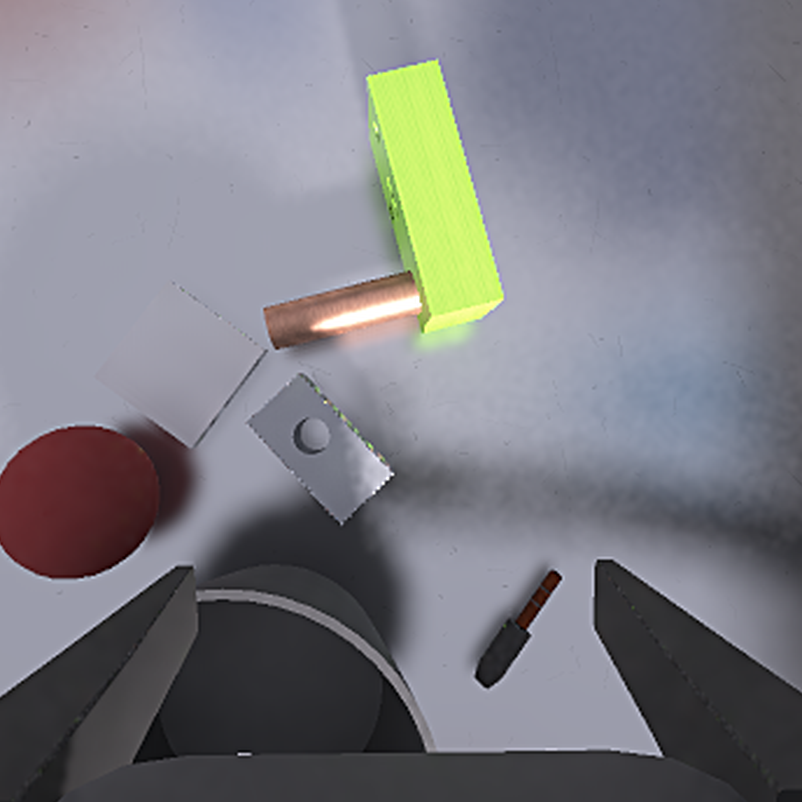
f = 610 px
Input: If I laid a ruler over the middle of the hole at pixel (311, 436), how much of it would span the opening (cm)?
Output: 1.6
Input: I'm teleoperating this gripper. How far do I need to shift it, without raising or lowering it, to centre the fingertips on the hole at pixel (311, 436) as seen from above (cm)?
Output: 4.5
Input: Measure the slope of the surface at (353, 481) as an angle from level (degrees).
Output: 0
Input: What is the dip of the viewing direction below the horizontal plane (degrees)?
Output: 88
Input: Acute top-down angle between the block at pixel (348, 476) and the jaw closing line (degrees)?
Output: 47
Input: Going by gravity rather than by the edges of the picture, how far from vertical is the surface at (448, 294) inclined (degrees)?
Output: 90
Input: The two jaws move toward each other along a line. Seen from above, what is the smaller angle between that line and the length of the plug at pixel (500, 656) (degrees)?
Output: 53
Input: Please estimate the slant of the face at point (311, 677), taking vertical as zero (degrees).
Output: 90
